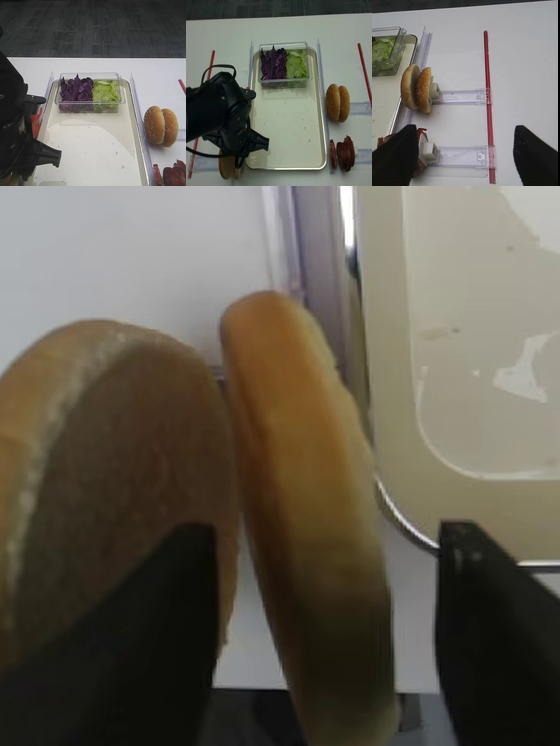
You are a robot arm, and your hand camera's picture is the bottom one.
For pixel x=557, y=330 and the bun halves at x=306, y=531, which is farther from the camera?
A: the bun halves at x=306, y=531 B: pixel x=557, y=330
B

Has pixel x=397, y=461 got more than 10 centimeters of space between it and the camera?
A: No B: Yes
B

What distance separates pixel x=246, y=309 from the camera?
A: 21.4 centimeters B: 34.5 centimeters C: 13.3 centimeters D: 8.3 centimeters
C

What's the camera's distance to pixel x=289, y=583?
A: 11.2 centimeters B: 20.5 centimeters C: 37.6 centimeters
A

